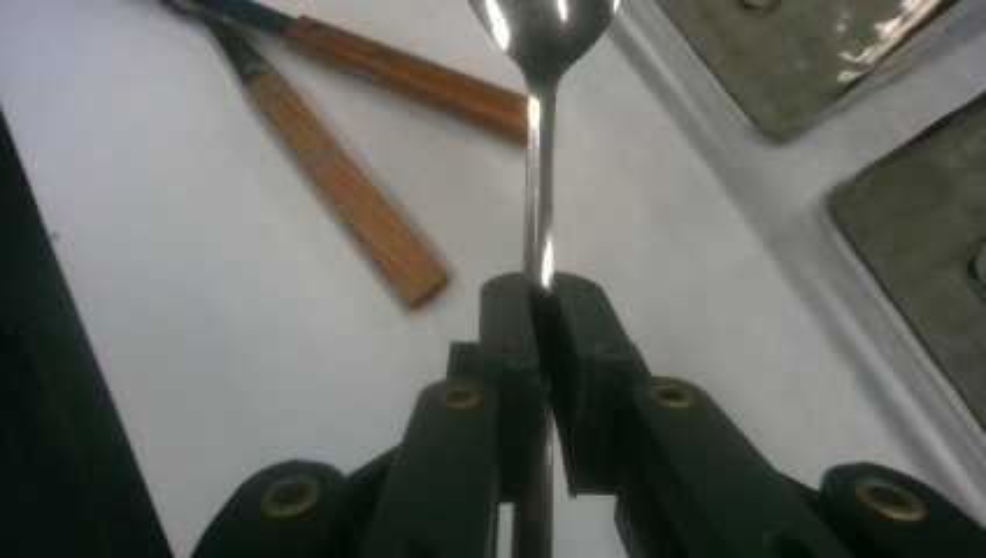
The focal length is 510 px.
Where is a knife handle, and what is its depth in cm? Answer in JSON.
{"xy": [429, 82], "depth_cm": 17.8}
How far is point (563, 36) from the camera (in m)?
0.08
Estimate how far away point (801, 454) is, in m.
0.16
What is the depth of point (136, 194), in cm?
17.6
